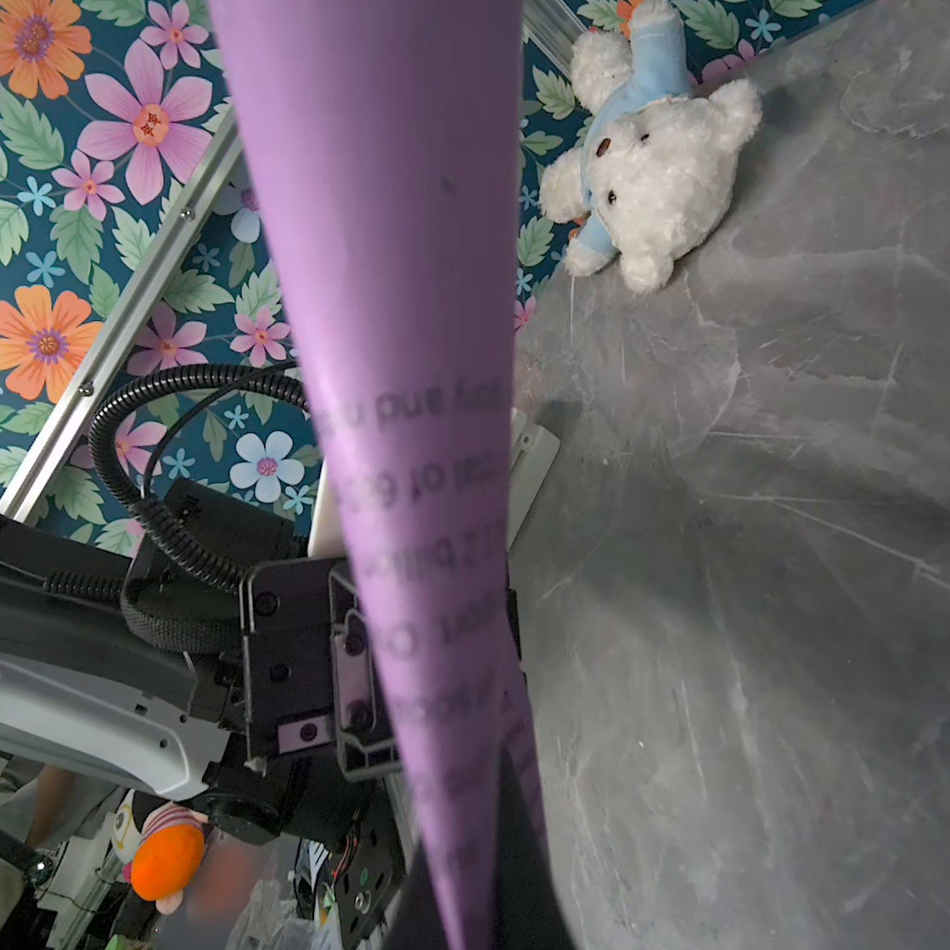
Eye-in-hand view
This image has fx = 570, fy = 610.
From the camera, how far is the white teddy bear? around 43.8 cm
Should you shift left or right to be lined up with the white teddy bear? right
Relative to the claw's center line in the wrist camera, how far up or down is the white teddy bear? 7.0 cm up
